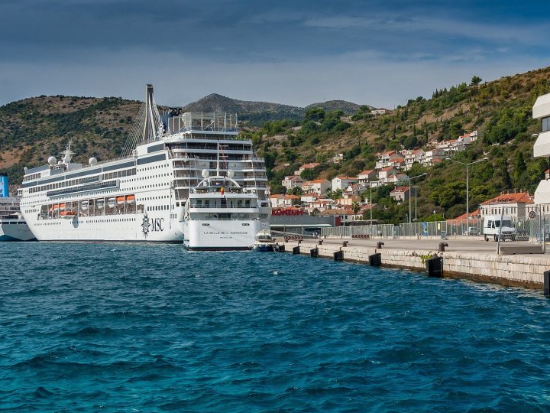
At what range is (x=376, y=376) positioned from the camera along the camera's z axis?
14.3m

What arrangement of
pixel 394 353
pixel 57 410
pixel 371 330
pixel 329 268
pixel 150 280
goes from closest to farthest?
pixel 57 410 → pixel 394 353 → pixel 371 330 → pixel 150 280 → pixel 329 268

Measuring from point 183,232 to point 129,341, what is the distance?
58.3m

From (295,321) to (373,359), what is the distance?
6.13 m

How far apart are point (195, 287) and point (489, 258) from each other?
12.6 m

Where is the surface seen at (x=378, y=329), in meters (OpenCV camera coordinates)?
(2.76, 3.27, 19.81)

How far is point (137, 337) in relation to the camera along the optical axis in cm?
1938

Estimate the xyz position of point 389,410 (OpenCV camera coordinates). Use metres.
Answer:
(1.83, 3.26, 11.90)

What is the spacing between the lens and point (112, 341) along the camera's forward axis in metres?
18.9

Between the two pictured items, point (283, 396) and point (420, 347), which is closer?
point (283, 396)

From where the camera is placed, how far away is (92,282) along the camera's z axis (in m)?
35.9

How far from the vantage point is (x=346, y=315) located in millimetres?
22682

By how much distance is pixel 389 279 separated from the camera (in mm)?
34006

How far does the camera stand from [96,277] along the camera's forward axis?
39222mm

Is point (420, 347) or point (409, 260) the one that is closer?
point (420, 347)

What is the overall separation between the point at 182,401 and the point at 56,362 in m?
4.60

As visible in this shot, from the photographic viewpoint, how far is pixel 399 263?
128 feet

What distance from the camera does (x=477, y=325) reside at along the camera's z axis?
64.3 ft

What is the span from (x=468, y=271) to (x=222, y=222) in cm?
3944

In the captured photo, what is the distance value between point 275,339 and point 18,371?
607 centimetres

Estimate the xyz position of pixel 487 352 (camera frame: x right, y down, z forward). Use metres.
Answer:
(4.63, 3.19, 16.06)

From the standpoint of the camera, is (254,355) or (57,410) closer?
(57,410)

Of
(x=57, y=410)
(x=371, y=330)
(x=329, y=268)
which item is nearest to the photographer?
(x=57, y=410)
